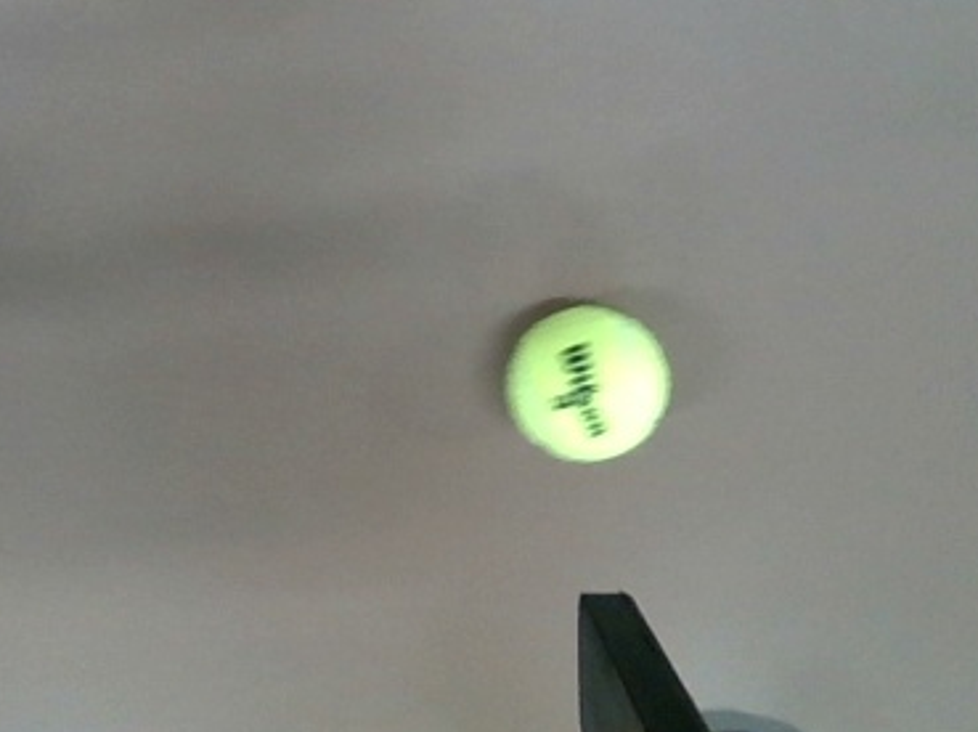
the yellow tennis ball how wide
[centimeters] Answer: Around 7.0 cm, I'd say.
